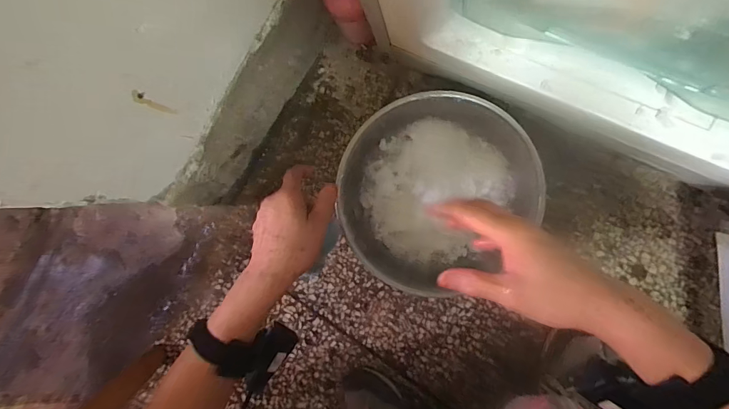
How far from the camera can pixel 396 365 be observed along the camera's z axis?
2.203 feet

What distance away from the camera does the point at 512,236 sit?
32.0cm

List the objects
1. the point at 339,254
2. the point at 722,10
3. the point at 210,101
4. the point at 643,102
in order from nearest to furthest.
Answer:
the point at 722,10 → the point at 643,102 → the point at 210,101 → the point at 339,254

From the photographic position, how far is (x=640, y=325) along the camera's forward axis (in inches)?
10.86

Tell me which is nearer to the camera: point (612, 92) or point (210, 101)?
point (612, 92)

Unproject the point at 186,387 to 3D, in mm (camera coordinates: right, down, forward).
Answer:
(-168, 173, 377)

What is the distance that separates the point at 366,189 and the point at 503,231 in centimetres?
33.5

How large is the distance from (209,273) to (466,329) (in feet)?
1.489

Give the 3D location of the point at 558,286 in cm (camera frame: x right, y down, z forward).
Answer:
(14.1, 5.9, 28.9)

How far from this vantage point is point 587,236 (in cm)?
60.7

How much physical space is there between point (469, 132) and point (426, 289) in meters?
0.259

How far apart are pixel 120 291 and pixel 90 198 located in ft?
1.355

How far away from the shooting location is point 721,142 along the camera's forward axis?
1.435ft

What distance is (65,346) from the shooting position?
757 millimetres

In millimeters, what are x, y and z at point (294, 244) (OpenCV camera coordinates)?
(-71, 40, 408)

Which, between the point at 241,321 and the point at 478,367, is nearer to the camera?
the point at 241,321

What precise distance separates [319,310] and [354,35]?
45.4 cm

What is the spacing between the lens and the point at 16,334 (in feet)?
2.540

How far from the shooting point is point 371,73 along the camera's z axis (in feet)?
2.171

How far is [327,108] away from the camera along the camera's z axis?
67.5 centimetres

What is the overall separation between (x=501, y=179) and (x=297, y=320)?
0.412 meters

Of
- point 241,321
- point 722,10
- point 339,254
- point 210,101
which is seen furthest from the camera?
point 339,254

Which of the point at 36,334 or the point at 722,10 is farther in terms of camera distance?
the point at 36,334
